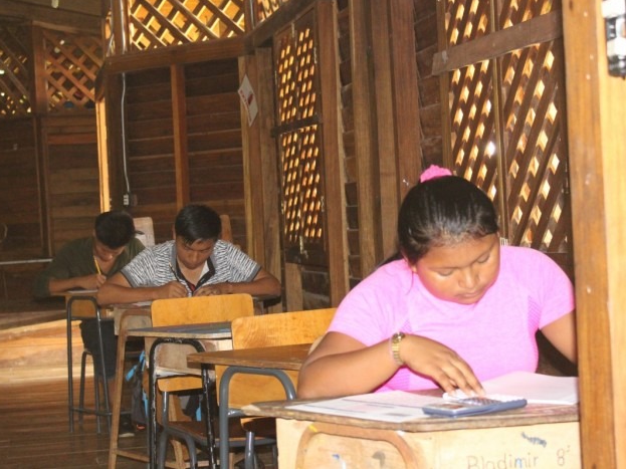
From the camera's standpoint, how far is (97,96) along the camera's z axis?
33.0 ft

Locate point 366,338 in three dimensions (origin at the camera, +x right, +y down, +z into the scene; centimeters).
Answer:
(10, 19, 203)

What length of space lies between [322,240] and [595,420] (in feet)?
13.6

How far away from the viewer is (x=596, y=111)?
1.32m

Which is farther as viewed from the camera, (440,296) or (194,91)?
(194,91)

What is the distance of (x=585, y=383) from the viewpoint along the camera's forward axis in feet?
4.47

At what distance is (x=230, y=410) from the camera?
288cm

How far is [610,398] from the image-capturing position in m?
1.31

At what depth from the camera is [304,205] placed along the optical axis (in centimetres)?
579

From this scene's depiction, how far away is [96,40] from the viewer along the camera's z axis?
1307cm

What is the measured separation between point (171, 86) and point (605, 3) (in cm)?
664

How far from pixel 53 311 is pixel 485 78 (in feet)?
23.6

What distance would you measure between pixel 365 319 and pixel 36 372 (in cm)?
672

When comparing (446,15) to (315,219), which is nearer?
(446,15)

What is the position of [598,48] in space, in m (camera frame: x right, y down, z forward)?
(0.33, -0.22, 1.32)

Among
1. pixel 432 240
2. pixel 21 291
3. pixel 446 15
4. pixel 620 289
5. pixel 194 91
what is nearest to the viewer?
pixel 620 289

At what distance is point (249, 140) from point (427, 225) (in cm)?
506

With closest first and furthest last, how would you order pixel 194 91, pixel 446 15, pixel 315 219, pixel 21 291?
pixel 446 15, pixel 315 219, pixel 194 91, pixel 21 291

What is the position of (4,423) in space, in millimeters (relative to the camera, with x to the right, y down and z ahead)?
(-1626, 996, 5959)

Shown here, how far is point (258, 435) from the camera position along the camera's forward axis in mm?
3105

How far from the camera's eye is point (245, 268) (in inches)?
199

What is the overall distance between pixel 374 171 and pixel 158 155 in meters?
3.67

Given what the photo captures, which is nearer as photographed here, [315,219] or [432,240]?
[432,240]
